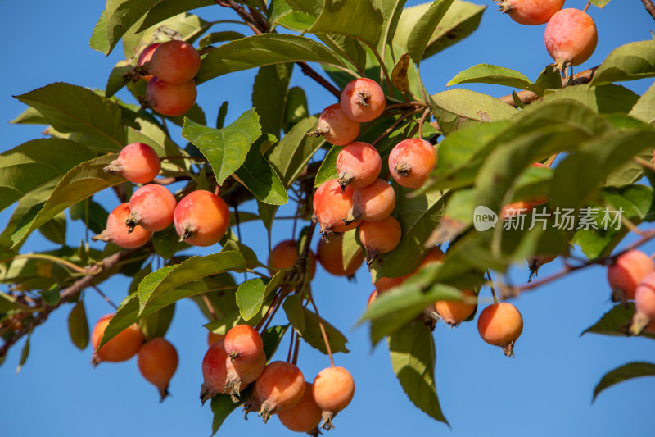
From one end to the other, the cluster of crabapples at pixel (273, 382) is roughly 8.3 cm.
To grasp the red crabapple at pixel (332, 393), the gripper must open about 2.3 cm.
The longest visible dimension of the red crabapple at pixel (332, 393) is 3.5 cm.
The distance of the red crabapple at pixel (332, 393) from the cluster of crabapples at pixel (273, 382) is about 3.4 cm.
